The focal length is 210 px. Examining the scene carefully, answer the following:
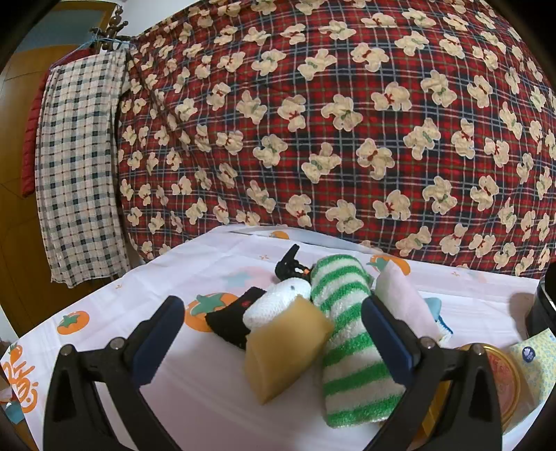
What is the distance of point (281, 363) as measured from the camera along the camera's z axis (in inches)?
5.36

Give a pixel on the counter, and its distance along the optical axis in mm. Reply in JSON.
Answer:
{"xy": [195, 392], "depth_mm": 144}

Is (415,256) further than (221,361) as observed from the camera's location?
Yes

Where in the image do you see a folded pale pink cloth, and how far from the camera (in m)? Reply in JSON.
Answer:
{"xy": [407, 298], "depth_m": 0.160}

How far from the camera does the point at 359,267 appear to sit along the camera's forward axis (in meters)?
0.221

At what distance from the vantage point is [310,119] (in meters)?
0.351

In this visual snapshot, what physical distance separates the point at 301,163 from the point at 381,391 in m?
0.385

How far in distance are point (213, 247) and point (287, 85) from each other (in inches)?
14.71

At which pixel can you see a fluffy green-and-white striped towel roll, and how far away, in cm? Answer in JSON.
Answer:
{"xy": [348, 343], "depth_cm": 14.9}

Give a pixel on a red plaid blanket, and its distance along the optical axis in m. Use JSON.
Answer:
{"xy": [313, 121], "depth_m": 0.351}

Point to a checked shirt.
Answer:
(80, 173)

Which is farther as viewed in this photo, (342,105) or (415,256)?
(415,256)

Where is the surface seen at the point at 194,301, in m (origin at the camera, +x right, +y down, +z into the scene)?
(-0.109, 0.090, 0.275)

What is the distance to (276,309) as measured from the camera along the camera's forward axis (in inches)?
7.28

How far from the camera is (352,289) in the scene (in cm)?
18.5

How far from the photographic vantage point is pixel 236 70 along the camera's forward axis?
370 millimetres

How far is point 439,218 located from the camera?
1.025 feet

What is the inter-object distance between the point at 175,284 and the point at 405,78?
53.5cm

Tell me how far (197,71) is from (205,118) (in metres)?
0.156

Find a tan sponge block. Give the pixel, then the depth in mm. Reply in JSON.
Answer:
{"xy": [287, 350], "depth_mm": 142}

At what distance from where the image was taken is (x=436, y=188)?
0.973 ft

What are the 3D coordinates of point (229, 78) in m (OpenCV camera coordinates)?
(-0.099, -0.367, 0.384)

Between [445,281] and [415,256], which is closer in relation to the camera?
[445,281]
